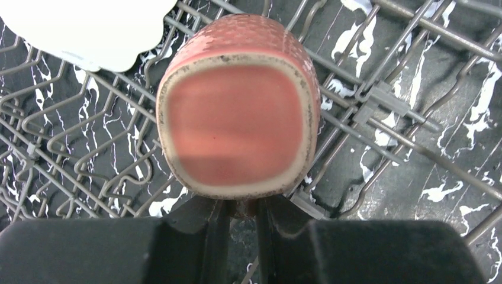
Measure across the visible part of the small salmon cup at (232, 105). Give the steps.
Real size ~ 5.0 cm
Edge pixels: (156, 104), (319, 108)
Size in the image = sqrt((319 - 156)**2 + (108 - 104)**2) = 163 px
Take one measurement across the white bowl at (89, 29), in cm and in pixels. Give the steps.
Real size ~ 9.4 cm
Edge pixels: (18, 36), (162, 36)
Size in the image = 162 - 18 = 144 px
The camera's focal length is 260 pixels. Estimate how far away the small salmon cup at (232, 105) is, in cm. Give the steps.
Distance from the camera = focal length * real size / size in the image = 260 * 5.0 / 163 = 8.0 cm
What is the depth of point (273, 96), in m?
0.072
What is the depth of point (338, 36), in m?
0.159
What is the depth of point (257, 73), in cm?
7.1
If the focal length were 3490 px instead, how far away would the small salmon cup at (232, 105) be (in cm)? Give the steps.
Distance from the camera = focal length * real size / size in the image = 3490 * 5.0 / 163 = 107.1 cm
